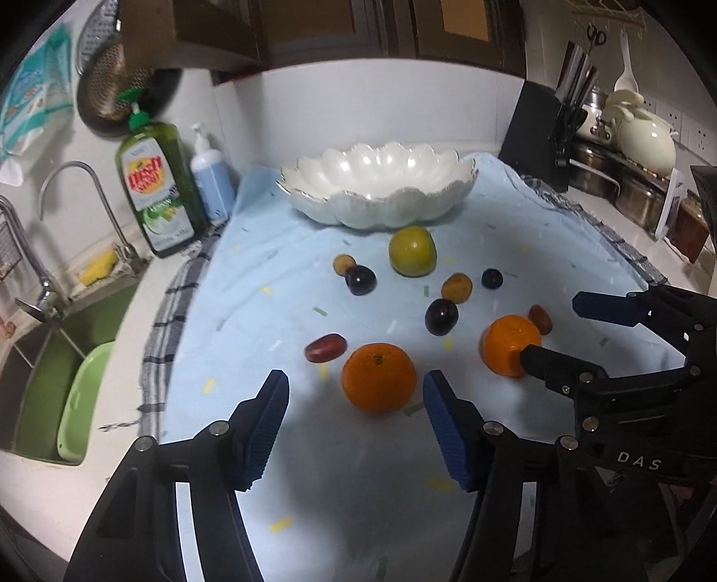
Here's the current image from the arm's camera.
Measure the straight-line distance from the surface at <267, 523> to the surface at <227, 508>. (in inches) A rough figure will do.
4 in

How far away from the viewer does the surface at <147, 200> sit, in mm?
307 mm

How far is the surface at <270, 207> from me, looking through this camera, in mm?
443 mm

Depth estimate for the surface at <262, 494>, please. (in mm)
129 mm

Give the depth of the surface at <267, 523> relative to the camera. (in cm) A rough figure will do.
12 cm

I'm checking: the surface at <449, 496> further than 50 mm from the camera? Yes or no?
Yes

